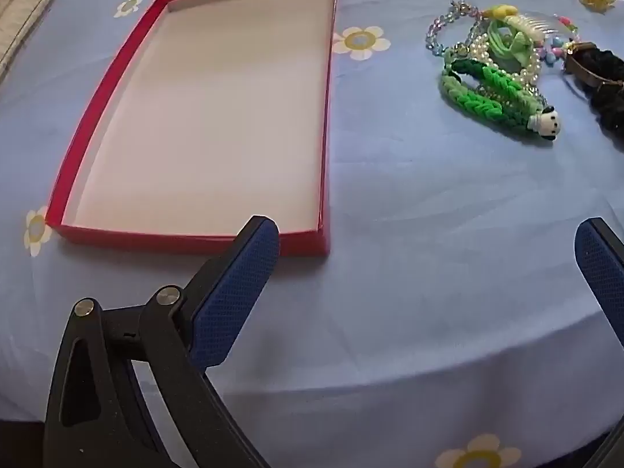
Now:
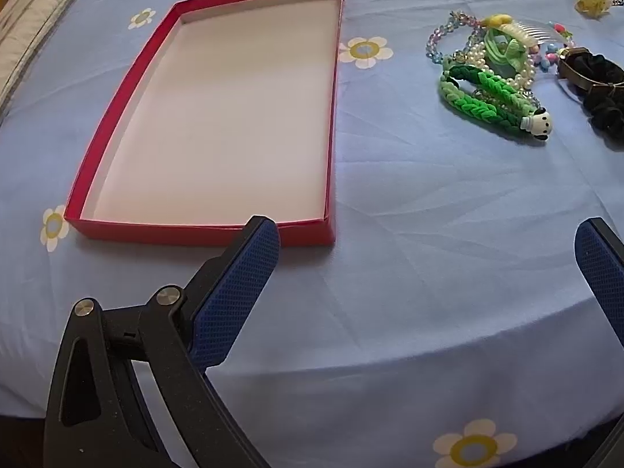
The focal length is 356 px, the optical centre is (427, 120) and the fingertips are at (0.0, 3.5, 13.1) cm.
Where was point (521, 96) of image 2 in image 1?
[527, 93]
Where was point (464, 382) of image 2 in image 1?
[468, 399]
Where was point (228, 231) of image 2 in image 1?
[212, 241]
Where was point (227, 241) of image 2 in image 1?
[213, 249]
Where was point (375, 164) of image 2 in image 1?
[372, 165]
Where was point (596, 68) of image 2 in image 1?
[603, 64]
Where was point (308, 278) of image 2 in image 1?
[300, 291]
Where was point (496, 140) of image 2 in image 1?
[500, 139]
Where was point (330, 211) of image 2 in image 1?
[324, 217]
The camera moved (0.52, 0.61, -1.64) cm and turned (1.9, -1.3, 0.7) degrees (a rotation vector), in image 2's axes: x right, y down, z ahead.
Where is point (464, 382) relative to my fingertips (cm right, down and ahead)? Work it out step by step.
In image 1: (468, 399)
Lens distortion: too large to triangulate
Estimated depth: about 13.6 cm
Right of the camera: about 1.8 cm
Down from the camera: about 12.6 cm
Offset = (right, down, depth) - fingertips = (1.8, 12.6, 13.6) - (0.0, 3.5, 13.1) = (1.8, 9.1, 0.5) cm
Between the fingers? no
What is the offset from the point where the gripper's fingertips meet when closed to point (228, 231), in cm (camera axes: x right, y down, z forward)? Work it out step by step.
In image 1: (212, 241)
Lens distortion: too large to triangulate
Estimated depth: about 15.8 cm
Right of the camera: about -10.4 cm
Down from the camera: about 5.8 cm
Offset = (right, down, depth) - fingertips = (-10.4, 5.8, 15.8) - (0.0, 3.5, 13.1) = (-10.4, 2.3, 2.7) cm
Between the fingers? no
